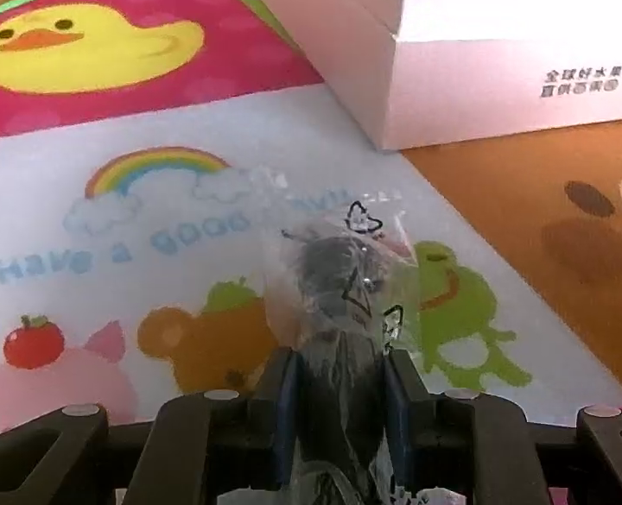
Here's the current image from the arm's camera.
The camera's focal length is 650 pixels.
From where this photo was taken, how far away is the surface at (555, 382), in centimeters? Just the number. 17.6
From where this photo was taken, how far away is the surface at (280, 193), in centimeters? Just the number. 23.4
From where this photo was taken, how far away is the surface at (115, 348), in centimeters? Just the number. 17.6
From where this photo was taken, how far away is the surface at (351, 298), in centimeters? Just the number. 14.5
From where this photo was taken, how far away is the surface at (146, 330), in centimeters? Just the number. 18.2
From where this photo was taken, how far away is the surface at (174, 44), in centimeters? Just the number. 32.2
